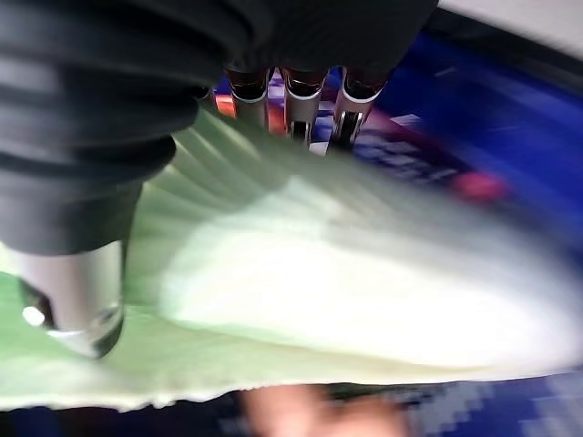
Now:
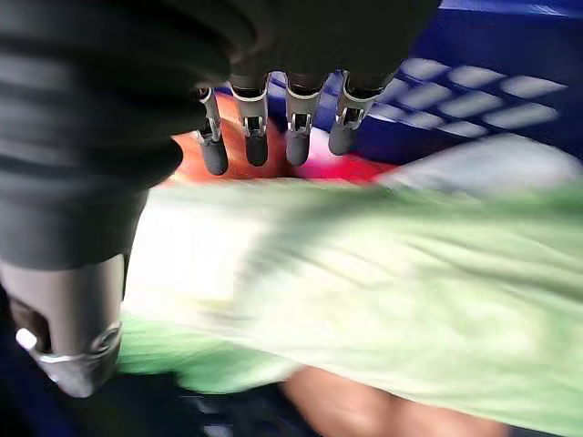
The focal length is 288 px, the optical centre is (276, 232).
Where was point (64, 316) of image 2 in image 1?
on the gripper
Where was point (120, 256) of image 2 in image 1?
on the gripper
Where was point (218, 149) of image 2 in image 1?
moved
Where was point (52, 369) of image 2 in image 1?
on the gripper
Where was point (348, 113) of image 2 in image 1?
on the gripper
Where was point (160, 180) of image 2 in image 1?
on the gripper
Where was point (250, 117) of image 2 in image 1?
on the gripper
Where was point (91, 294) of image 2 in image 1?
on the gripper
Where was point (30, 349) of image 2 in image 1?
on the gripper
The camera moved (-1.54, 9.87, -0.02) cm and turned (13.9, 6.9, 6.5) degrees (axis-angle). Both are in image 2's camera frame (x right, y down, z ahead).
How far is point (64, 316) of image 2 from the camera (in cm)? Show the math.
Same point in image 1: it moves with the camera, so can't triangulate
Estimated depth ≈ 6.3 cm
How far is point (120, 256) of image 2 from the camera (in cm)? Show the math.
Same point in image 1: it moves with the camera, so can't triangulate
Estimated depth ≈ 6.5 cm
